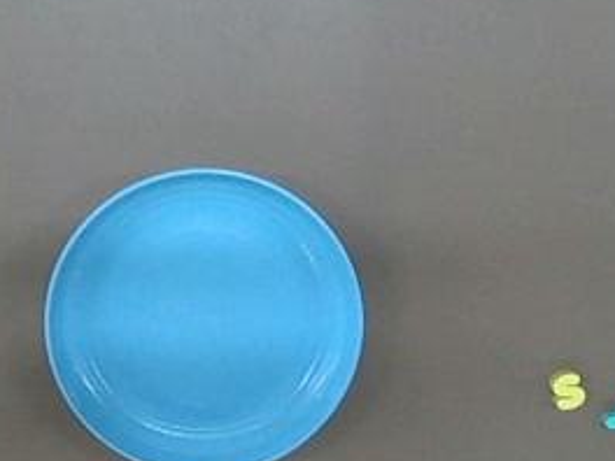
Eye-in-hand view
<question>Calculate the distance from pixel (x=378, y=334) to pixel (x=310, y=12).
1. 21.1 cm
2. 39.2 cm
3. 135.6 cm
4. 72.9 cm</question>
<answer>1</answer>
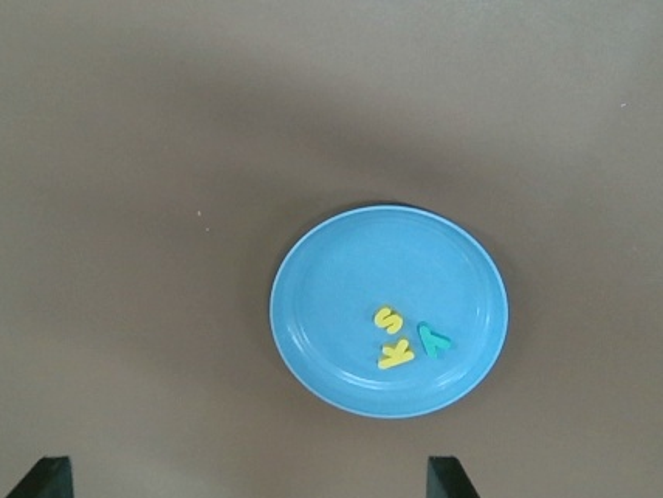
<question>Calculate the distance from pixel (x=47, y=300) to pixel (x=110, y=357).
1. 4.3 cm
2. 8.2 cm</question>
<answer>2</answer>
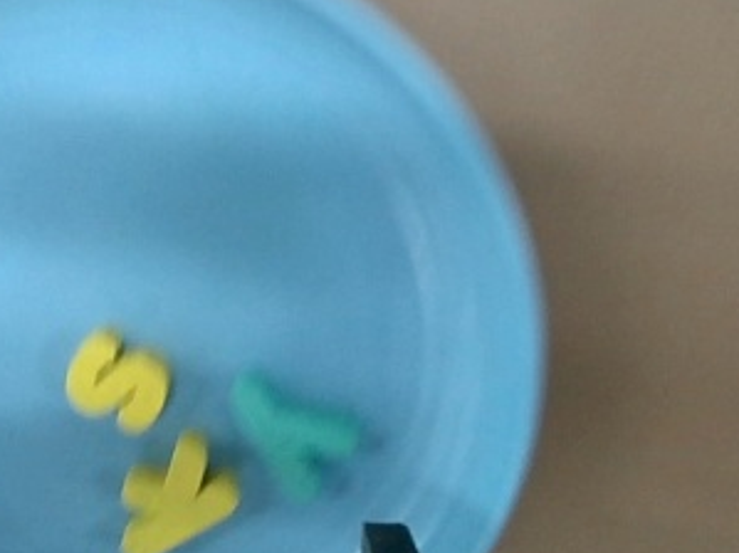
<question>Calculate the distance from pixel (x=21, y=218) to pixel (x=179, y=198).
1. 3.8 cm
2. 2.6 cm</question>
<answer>1</answer>
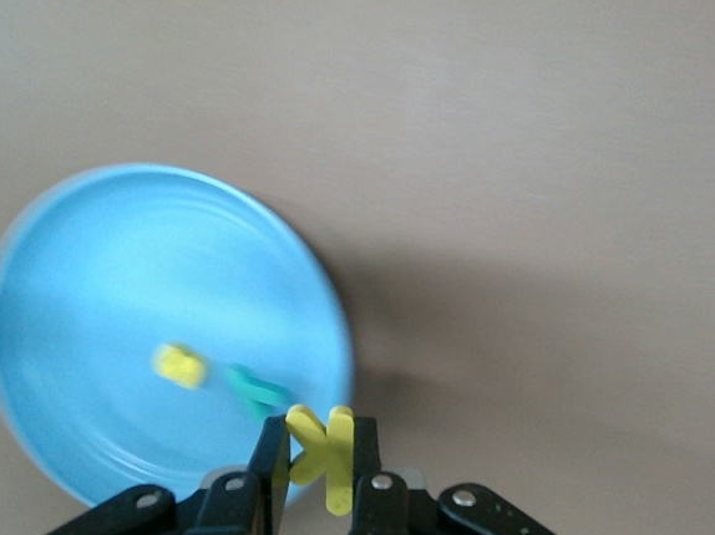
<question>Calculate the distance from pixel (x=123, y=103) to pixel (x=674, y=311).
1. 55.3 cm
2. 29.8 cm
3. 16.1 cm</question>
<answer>2</answer>
